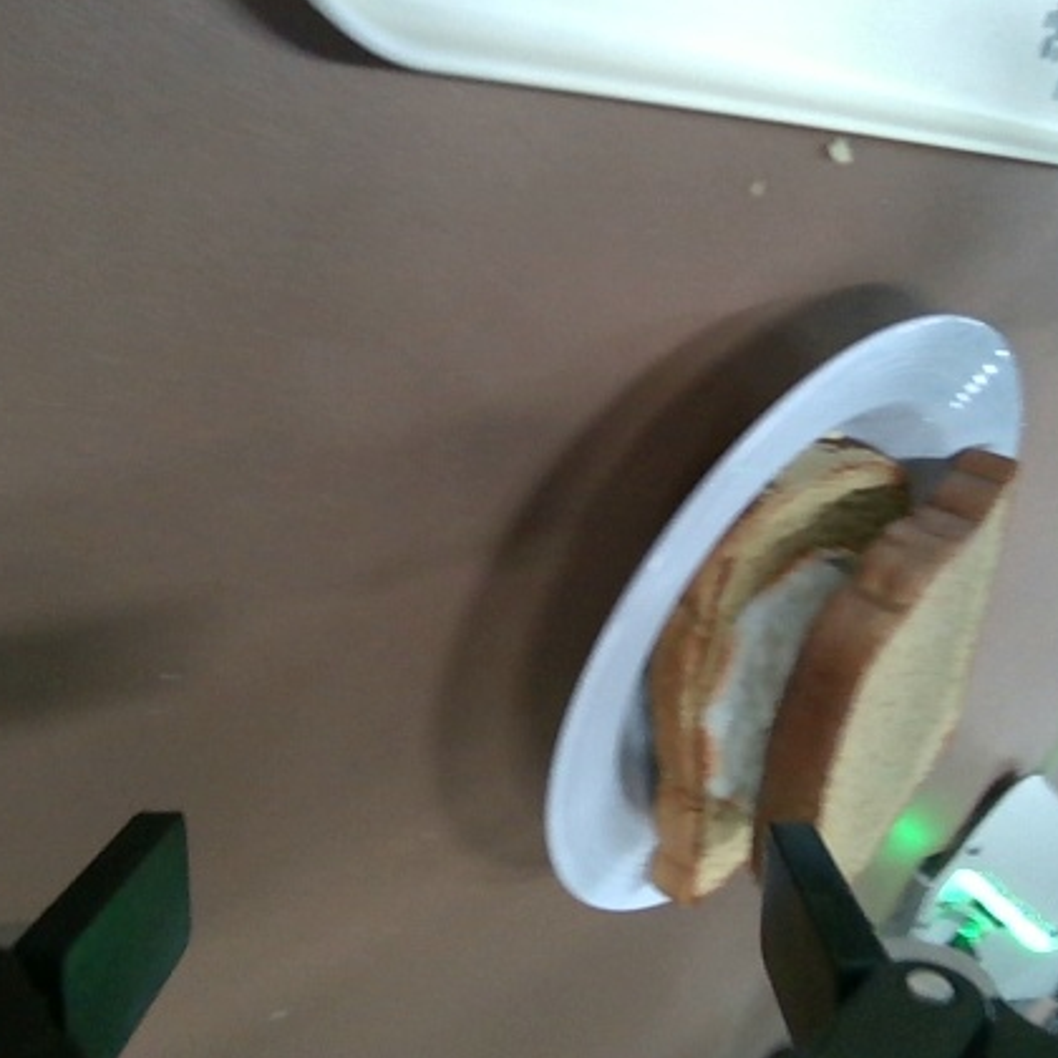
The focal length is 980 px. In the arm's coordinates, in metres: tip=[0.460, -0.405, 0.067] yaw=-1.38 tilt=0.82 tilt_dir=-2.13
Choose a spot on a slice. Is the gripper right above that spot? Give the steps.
Slice: at (736, 631)
Spot straight below the gripper: (275, 637)
Gap right in the picture ~ 0.124 m
Gap up in the picture ~ -0.050 m
Picture right, in the arm's axes = (cos(yaw), sin(yaw)) = (cos(-1.38), sin(-1.38)) = (0.190, -0.982)
Picture up, in the arm's axes = (-sin(yaw), cos(yaw)) = (0.982, 0.190)
Move = gap right * picture right + gap up * picture up = 0.124 * (0.190, -0.982) + (-0.050) * (0.982, 0.190) = (-0.026, -0.131) m
Goal = tip + move = (0.460, -0.405) + (-0.026, -0.131) = (0.434, -0.536) m
Length of the move = sqrt((-0.026)**2 + (-0.131)**2) = 0.134 m
Lined up (within 0.02 m)? 0.134 >= 0.02, so no
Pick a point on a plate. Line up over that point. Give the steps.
Plate: at (925, 386)
Spot straight below the gripper: (275, 637)
Gap right in the picture ~ 0.194 m
Gap up in the picture ~ 0.006 m
Picture right, in the arm's axes = (cos(yaw), sin(yaw)) = (cos(-1.38), sin(-1.38)) = (0.190, -0.982)
Picture up, in the arm's axes = (-sin(yaw), cos(yaw)) = (0.982, 0.190)
Move = gap right * picture right + gap up * picture up = 0.194 * (0.190, -0.982) + 0.006 * (0.982, 0.190) = (0.043, -0.189) m
Goal = tip + move = (0.460, -0.405) + (0.043, -0.189) = (0.503, -0.594) m
Length of the move = sqrt(0.043**2 + (-0.189)**2) = 0.194 m
Lined up to begin with (within 0.02 m)? 0.194 >= 0.02, so no
